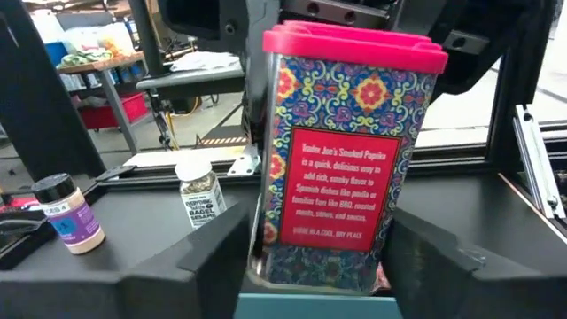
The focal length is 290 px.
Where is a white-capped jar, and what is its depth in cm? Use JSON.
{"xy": [199, 189], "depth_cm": 36.6}
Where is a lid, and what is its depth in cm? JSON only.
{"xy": [51, 189], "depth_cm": 36.9}
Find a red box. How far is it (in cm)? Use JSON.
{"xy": [97, 116], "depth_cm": 278.4}
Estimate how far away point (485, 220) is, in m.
0.35
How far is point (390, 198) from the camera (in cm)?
8.4
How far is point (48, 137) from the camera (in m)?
2.54
